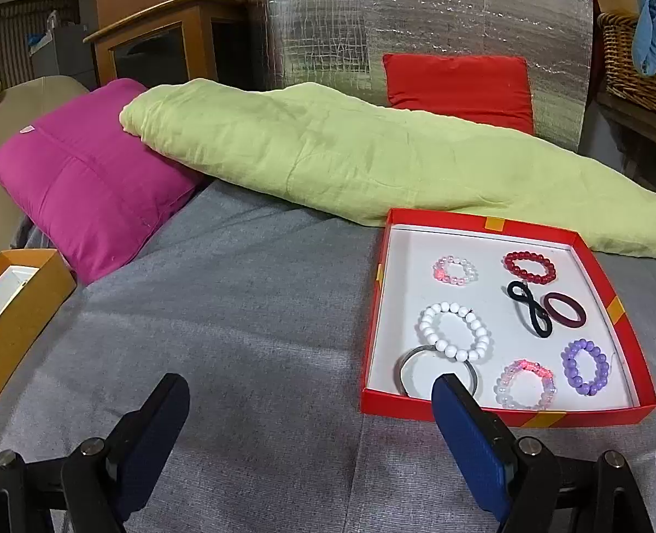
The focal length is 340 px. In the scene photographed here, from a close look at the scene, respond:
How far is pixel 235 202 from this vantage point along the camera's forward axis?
1.555ft

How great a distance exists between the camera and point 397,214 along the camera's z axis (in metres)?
0.408

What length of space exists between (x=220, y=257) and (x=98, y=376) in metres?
0.196

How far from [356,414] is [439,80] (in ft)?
2.809

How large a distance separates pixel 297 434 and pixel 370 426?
0.168 ft

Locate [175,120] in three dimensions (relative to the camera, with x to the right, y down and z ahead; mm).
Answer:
(-205, -204, 396)

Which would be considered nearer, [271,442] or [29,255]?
[271,442]

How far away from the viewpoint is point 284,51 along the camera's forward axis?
0.855 m

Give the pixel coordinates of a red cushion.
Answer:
(462, 89)

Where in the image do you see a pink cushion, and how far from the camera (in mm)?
(90, 179), 378 mm

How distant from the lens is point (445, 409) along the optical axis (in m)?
0.093

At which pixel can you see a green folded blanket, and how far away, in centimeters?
(363, 157), 41.0 centimeters

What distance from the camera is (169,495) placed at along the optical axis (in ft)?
0.546

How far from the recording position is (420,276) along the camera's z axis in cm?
33.8

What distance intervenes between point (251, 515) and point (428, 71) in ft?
3.151

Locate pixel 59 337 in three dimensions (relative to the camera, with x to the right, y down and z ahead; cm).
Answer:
(-30.2, 7.6, 28.4)

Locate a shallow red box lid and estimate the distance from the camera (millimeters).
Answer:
(508, 411), 184 millimeters

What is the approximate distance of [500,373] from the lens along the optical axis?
9.22 inches

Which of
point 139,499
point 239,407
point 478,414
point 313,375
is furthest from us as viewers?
point 313,375

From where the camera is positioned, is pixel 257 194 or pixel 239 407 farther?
pixel 257 194

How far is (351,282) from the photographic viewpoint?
34.3 centimetres
